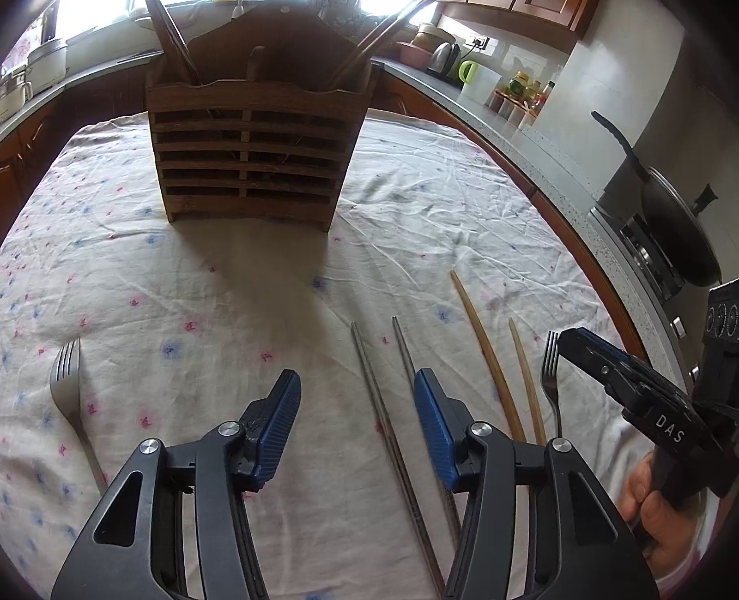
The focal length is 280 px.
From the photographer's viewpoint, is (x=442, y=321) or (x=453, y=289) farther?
(x=453, y=289)

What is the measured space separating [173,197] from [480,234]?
303 millimetres

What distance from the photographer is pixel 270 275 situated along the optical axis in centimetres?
18.8

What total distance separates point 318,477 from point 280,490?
0.070 ft

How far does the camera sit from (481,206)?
1.112 ft

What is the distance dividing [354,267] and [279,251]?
57 millimetres

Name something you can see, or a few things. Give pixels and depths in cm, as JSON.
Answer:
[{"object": "tablecloth", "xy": [185, 286], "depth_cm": 16.4}, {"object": "metal chopsticks", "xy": [370, 379], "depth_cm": 16.5}, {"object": "wooden holder", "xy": [250, 153], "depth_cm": 16.3}]

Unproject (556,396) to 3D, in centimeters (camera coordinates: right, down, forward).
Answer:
(17.5, 8.1, 19.3)

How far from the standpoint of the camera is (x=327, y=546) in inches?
4.07

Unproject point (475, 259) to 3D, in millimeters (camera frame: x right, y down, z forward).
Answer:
(119, -44, 263)

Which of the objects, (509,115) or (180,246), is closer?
(180,246)

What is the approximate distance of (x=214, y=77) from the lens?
0.14 m

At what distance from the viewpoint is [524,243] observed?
31.9 centimetres

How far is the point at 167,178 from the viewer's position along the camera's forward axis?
161mm

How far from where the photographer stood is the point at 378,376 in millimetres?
167

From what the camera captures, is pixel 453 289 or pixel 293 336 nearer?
pixel 293 336

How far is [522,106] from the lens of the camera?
0.69m

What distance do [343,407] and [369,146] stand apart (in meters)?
0.34
